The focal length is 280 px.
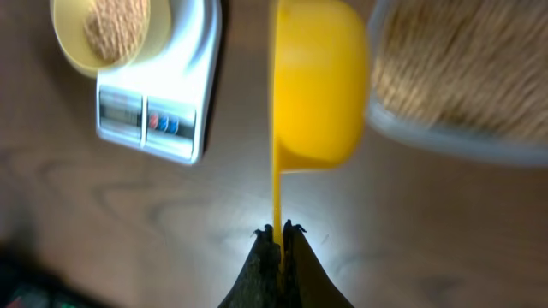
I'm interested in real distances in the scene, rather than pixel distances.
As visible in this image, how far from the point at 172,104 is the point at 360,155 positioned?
21.2 centimetres

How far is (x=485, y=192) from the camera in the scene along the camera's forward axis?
251 millimetres

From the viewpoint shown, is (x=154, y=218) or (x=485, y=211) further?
(x=154, y=218)

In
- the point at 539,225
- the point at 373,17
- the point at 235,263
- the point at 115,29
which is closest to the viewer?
the point at 373,17

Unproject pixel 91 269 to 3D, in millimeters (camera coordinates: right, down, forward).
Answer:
(-267, 173, 408)

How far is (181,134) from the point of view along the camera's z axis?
31.9 cm

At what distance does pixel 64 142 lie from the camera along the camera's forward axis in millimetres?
399

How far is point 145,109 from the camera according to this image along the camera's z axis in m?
0.327

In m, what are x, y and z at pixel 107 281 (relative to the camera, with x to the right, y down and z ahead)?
(-0.239, 0.188, 0.401)

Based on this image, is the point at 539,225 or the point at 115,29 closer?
the point at 539,225

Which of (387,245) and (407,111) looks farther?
(387,245)

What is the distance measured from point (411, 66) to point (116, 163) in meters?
0.365

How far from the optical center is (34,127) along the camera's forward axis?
41.4 centimetres

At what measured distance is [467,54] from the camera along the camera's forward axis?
0.675ft

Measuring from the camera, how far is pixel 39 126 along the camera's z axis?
0.411 m

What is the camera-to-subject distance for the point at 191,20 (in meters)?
0.279

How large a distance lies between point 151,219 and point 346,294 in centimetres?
25.8

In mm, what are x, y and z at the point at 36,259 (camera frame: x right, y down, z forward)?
(-377, 172, 442)

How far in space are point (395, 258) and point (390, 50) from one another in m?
0.202

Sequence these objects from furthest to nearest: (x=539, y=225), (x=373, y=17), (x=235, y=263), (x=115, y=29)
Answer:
(x=235, y=263)
(x=115, y=29)
(x=539, y=225)
(x=373, y=17)

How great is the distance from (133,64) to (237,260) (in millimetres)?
242

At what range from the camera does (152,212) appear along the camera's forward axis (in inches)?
14.34

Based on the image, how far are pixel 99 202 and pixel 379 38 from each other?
40.3 cm
